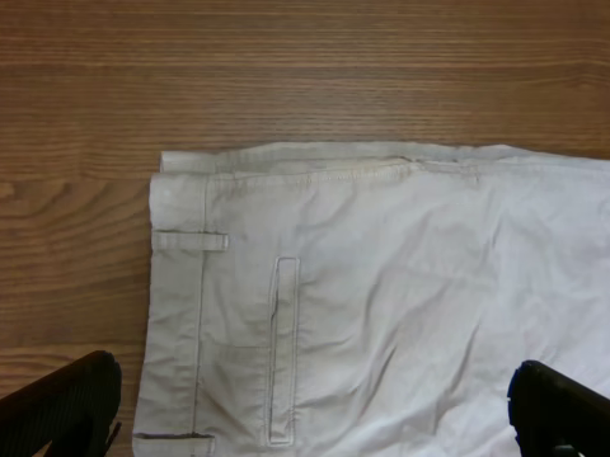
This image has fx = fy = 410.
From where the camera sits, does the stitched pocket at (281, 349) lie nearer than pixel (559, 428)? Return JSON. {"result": false}
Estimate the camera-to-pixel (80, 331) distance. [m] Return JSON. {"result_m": 0.315}
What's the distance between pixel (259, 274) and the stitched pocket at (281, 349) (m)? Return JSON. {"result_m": 0.062}
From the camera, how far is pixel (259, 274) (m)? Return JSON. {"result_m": 0.332}
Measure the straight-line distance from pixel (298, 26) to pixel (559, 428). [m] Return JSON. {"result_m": 0.341}
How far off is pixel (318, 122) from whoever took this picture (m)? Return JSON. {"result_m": 0.342}
